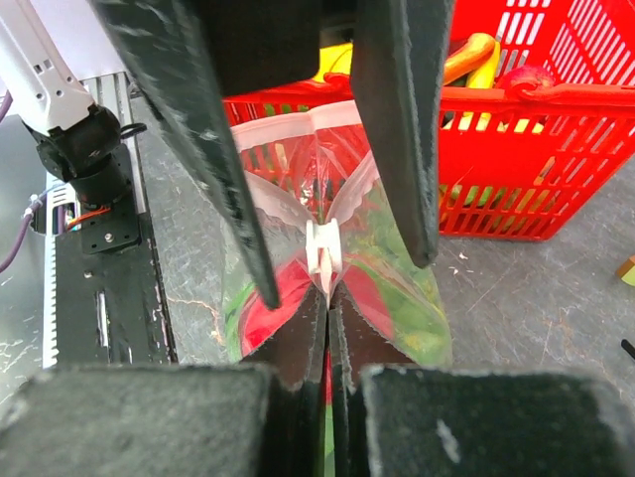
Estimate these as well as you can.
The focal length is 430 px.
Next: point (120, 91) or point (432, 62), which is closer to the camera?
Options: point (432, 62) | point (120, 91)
point (432, 62)
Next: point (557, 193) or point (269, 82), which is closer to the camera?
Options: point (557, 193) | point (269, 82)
point (269, 82)
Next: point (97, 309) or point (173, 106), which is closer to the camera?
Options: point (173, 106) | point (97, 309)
point (173, 106)
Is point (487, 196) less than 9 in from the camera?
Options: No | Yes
No
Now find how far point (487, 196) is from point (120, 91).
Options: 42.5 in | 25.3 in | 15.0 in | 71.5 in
25.3 in
